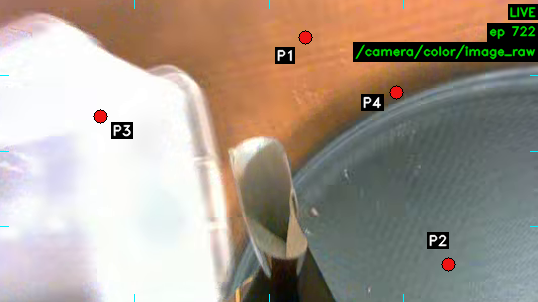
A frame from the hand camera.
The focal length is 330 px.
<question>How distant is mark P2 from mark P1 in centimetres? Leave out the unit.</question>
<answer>18</answer>
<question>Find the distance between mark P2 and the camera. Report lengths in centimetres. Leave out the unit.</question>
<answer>20</answer>
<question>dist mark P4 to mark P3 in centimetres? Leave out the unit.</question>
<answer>25</answer>
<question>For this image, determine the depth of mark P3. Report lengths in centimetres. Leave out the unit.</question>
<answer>30</answer>
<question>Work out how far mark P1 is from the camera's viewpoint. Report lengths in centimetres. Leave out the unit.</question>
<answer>24</answer>
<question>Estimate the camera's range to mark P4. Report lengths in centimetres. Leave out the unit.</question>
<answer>22</answer>
